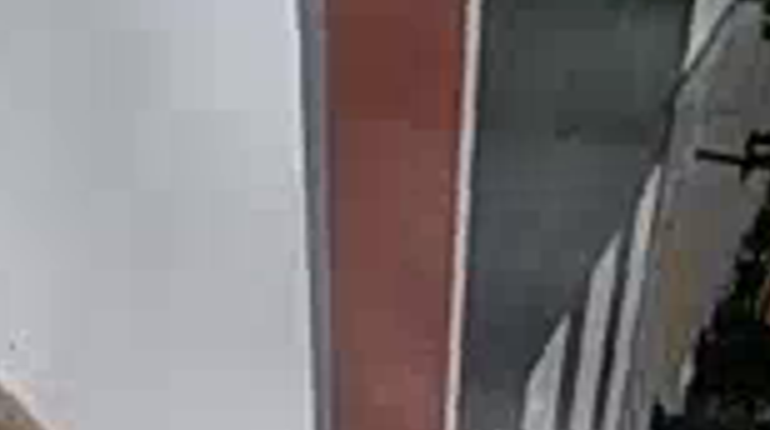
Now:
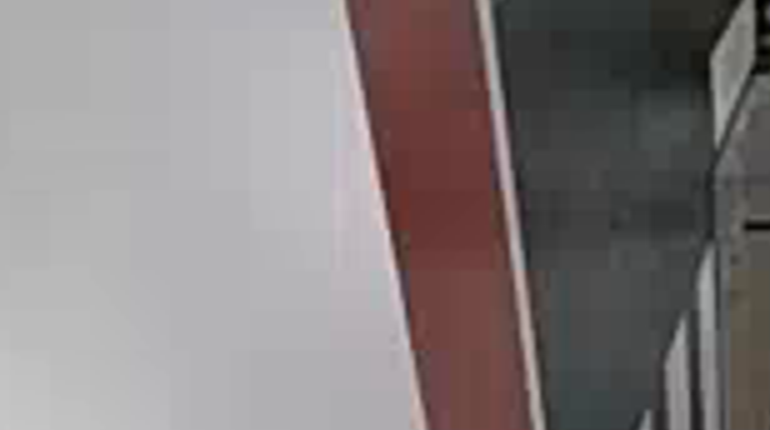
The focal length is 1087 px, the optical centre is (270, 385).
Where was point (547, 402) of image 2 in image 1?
[470, 294]
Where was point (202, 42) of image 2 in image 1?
out of view
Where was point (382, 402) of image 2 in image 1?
[270, 279]
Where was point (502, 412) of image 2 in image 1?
[424, 297]
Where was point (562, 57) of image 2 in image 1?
out of view
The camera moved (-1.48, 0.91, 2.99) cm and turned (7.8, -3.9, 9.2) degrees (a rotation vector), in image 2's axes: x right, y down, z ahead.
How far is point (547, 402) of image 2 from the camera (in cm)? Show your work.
In image 1: (470, 294)
Lens distortion: small
With the camera's turn undone = (470, 294) rotated by (-7.8, 3.9, -9.2) degrees = (541, 404)
Parallax in x = 541 - 547 = -6 px, too small to triangulate
Estimated depth ≈ 345.4 cm
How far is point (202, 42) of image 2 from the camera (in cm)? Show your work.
In image 1: out of view, so can't triangulate
Estimated depth ≈ 29.9 cm
